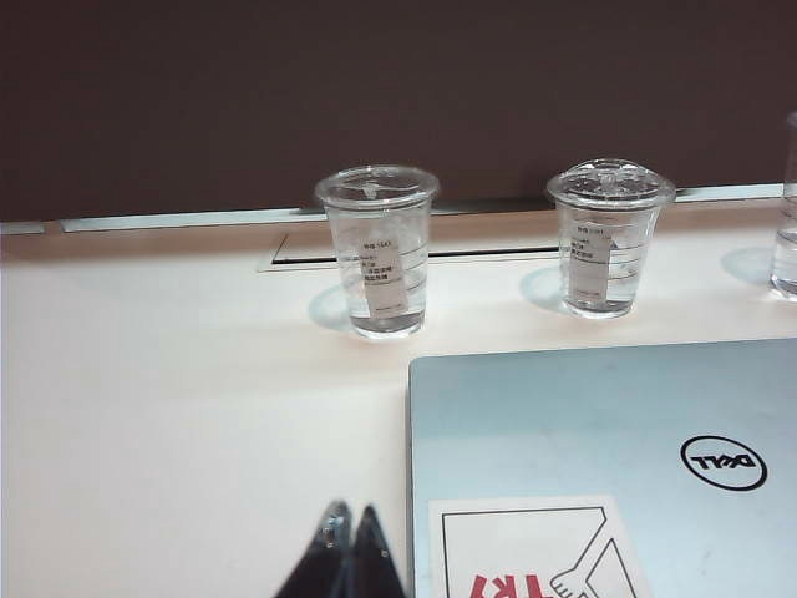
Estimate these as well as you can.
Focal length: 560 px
Input: Suppose the cup slid a tiny bit right within the picture. Would its on-screen distance from the round logo grow?
Output: no
Input: Pulling a string tight with the cup as the anchor and the round logo as the far end, which way does it stretch in the image, right or left?
Output: right
Input: Looking through the wrist camera, on which side of the gripper would you find the laptop: left or right?
Output: right
Input: Suppose the picture is drawn on a screen starting at its bottom row. Which shows up first, the laptop or the cup?
Output: the laptop
